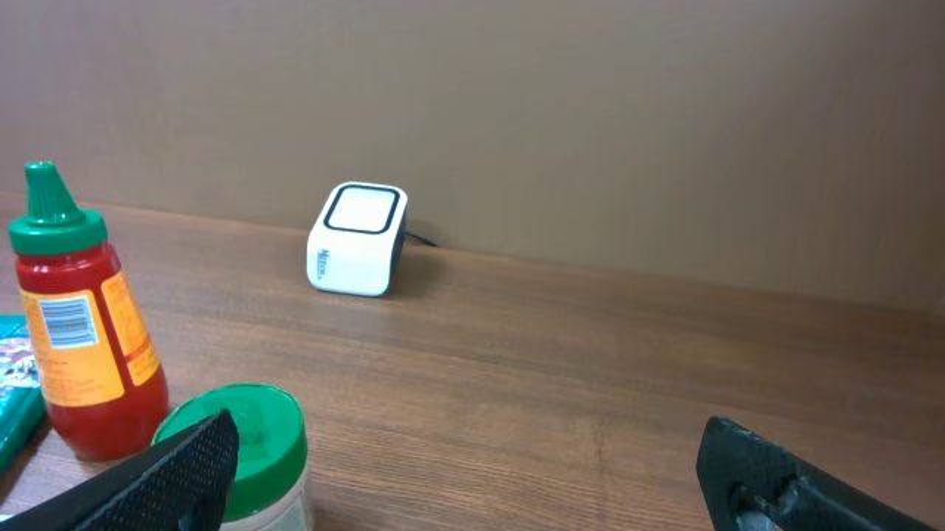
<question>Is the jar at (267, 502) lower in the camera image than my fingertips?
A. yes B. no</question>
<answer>A</answer>
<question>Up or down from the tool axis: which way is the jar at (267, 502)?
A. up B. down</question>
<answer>B</answer>
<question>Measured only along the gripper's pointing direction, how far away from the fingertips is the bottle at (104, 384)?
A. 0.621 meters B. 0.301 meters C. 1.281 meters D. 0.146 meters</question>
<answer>D</answer>
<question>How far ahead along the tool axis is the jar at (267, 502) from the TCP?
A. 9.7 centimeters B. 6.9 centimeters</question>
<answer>B</answer>
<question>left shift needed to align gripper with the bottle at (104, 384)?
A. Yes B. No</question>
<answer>A</answer>
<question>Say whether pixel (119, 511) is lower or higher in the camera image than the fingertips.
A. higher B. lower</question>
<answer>B</answer>
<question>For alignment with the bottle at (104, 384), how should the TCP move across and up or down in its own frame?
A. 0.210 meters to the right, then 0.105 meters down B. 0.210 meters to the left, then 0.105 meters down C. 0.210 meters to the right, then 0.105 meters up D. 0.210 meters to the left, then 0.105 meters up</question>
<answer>B</answer>
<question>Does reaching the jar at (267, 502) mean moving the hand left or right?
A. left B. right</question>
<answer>A</answer>
